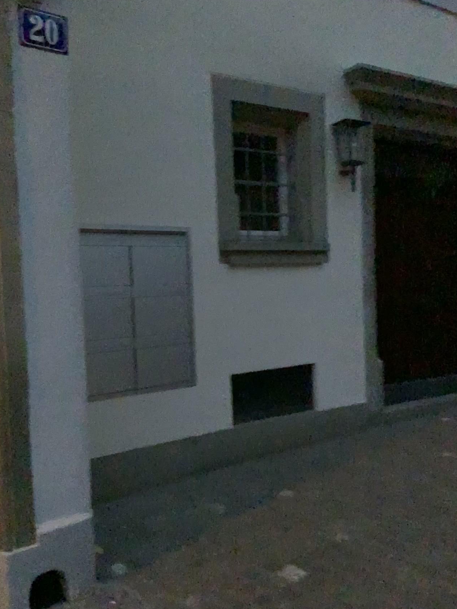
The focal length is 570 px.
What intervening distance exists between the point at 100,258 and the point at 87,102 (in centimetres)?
92

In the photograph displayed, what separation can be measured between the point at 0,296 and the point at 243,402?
86.2 inches

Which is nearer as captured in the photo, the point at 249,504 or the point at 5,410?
the point at 5,410

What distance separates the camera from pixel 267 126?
14.2 feet

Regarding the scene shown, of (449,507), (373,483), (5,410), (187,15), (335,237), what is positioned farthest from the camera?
(335,237)

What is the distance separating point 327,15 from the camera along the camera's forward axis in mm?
4283

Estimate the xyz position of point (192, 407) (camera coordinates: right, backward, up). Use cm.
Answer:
(-24, -374, -68)

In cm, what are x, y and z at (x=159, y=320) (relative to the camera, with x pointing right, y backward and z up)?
(-43, -359, -10)

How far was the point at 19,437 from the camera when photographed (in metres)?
2.27

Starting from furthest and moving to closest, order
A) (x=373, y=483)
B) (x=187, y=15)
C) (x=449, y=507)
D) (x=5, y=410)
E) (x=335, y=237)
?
1. (x=335, y=237)
2. (x=187, y=15)
3. (x=373, y=483)
4. (x=449, y=507)
5. (x=5, y=410)

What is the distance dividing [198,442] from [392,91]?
3071 mm

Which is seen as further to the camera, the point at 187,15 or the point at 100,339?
the point at 187,15

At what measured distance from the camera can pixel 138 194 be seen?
3.49m

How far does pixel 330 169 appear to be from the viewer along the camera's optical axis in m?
4.33

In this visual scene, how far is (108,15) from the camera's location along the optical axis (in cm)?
341

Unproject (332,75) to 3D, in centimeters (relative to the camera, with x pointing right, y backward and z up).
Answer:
(79, -433, 172)

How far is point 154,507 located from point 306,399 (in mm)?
1588

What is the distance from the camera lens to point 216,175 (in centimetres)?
385

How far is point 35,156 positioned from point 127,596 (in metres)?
1.86

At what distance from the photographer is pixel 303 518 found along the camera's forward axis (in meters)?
3.04

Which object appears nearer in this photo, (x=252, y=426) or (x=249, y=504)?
(x=249, y=504)

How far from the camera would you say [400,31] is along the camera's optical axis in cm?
459

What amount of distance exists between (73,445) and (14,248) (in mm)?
866
